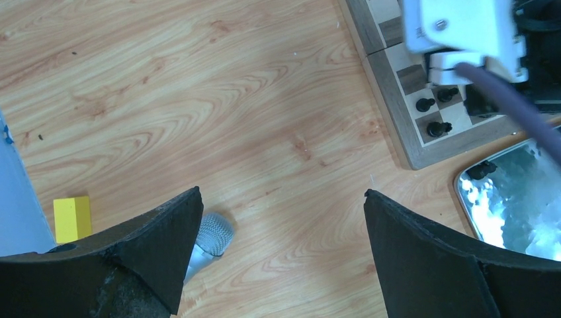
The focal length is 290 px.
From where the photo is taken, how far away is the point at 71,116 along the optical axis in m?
0.35

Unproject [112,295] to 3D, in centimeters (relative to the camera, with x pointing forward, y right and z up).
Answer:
(7.1, -4.3, -3.4)

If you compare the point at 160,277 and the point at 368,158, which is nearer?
the point at 160,277

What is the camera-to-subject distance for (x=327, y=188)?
1.150 feet

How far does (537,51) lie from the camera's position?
175mm

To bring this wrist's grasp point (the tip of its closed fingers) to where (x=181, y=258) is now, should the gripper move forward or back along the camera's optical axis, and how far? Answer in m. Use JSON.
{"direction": "back", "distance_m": 0.031}

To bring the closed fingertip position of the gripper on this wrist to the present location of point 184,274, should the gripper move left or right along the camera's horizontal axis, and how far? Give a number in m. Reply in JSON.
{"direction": "left", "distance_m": 0.043}

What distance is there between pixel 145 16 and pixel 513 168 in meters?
0.49

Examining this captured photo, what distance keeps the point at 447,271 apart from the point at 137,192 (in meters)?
0.35

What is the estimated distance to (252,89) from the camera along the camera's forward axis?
1.154 ft

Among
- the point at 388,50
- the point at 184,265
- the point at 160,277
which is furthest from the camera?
the point at 388,50

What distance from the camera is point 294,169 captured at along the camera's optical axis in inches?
13.81

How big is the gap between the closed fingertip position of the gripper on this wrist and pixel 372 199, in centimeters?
4.5

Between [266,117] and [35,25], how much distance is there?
308 millimetres

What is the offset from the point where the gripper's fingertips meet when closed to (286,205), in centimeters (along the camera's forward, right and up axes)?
(20.1, 0.2, -3.5)

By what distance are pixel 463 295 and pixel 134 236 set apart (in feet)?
0.29

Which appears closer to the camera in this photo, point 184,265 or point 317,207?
point 184,265

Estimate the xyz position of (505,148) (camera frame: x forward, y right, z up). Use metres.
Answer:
(0.351, 0.272, 0.017)

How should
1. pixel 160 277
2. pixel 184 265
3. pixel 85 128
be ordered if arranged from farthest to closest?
pixel 85 128 > pixel 184 265 > pixel 160 277

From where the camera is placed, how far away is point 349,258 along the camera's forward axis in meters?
0.35

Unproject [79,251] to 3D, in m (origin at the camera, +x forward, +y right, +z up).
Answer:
(0.070, -0.051, -0.022)

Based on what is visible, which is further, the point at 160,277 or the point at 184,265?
the point at 184,265

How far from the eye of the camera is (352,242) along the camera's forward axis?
0.35 metres

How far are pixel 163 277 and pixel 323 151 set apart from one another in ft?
0.89

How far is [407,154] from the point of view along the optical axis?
0.33 meters

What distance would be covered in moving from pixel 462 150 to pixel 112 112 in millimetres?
420

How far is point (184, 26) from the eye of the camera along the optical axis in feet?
1.16
